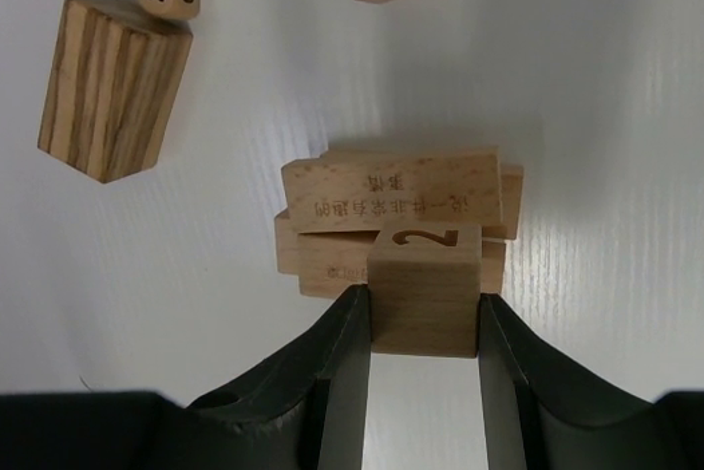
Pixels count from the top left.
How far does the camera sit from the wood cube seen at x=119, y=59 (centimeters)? 17.7
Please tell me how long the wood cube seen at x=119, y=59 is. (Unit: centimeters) 6.5
